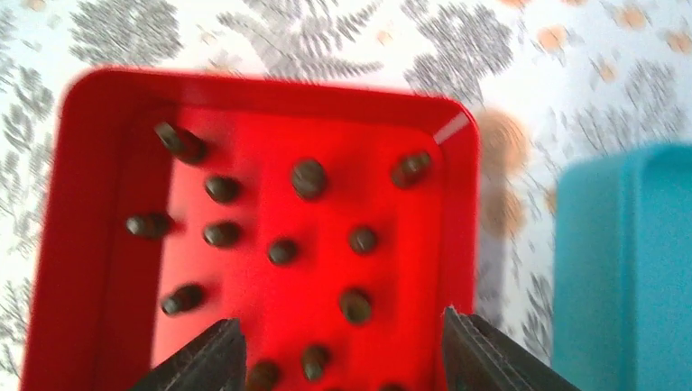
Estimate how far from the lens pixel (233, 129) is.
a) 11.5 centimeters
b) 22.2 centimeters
b)
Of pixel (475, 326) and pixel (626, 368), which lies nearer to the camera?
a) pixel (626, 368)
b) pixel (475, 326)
b)
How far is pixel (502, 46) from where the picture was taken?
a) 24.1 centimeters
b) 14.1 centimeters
a)
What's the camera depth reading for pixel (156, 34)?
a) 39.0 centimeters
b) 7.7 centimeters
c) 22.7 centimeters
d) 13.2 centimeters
c)
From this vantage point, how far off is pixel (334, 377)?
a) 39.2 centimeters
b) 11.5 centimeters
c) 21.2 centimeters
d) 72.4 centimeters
c)
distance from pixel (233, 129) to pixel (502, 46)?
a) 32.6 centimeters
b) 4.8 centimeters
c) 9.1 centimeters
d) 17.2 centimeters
d)
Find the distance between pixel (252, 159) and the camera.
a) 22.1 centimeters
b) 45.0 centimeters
a)
